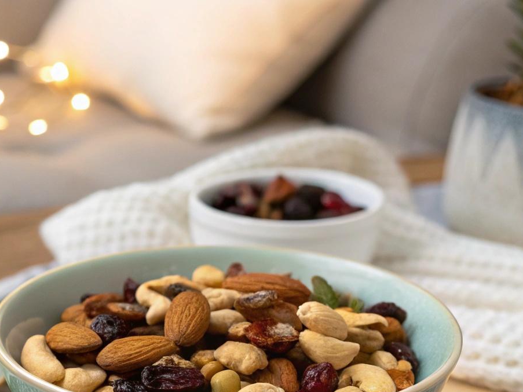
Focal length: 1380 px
How far into the scene is the bowl of mixed nuts @ <224, 376>, counting from the camera in cm? Format: JSON
=> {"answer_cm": 46.2}
Tell me the distance from the camera to the surface at <310, 354>. Give it in cm. Format: JSON
=> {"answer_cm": 47.6}
Q: distance between the bowl of mixed nuts @ <224, 376> and the surface at <391, 289> in cm? Format: JSON
=> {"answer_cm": 10.0}
Need depth of the surface at <497, 215> from the camera. Give it in cm. Format: JSON
=> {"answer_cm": 73.1}
What is the depth value of the surface at <391, 289> in cm? Format: JSON
=> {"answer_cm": 52.8}
Looking at this photo, what's the depth of the surface at <181, 386> in cm? Format: JSON
=> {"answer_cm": 46.0}
